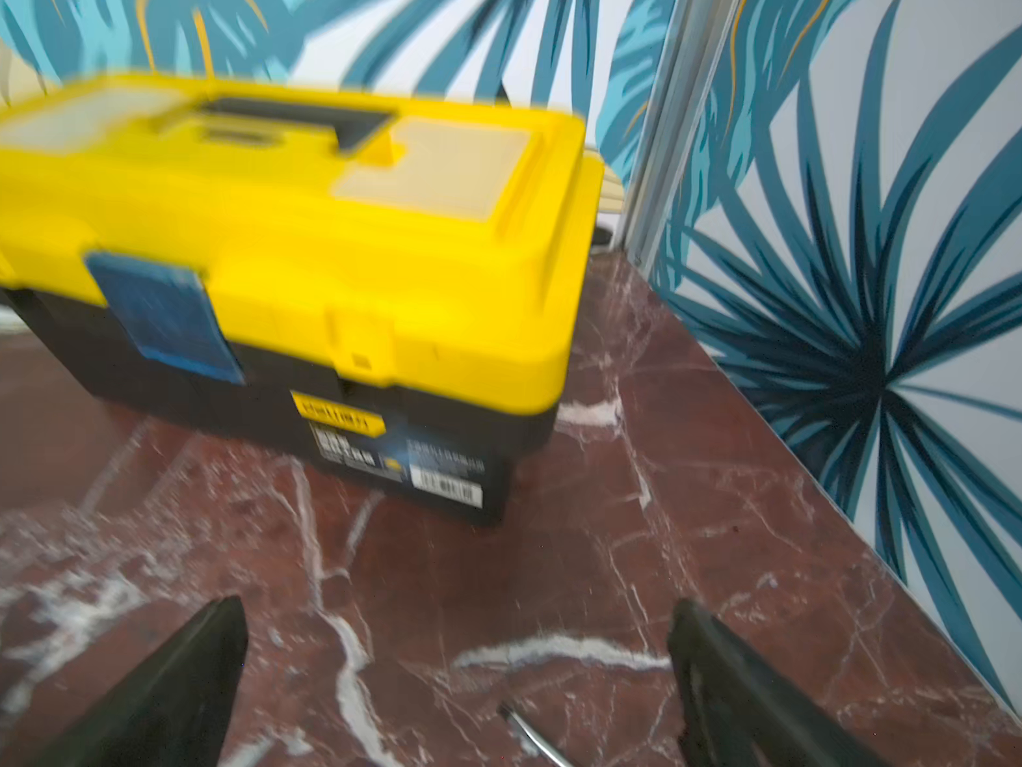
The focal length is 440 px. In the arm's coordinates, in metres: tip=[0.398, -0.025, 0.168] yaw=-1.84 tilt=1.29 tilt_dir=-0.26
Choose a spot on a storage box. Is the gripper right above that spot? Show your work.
Storage box: pixel (297, 269)
Where the gripper would land: (456, 756)
Gap right in the picture ≈ -0.061 m
Gap up in the picture ≈ 0.114 m
Picture right, in the arm's axes = (cos(yaw), sin(yaw)) = (cos(-1.84), sin(-1.84)) = (-0.266, -0.964)
Picture up, in the arm's axes = (-sin(yaw), cos(yaw)) = (0.964, -0.266)
Move = gap right × picture right + gap up × picture up = -0.061 × (-0.266, -0.964) + 0.114 × (0.964, -0.266) = (0.126, 0.028) m
Goal = tip + move = (0.398, -0.025) + (0.126, 0.028) = (0.524, 0.003) m
Length of the move = √(0.126² + 0.028²) = 0.129 m
Lined up (within 0.02 m)? 0.129 ≥ 0.02, so no
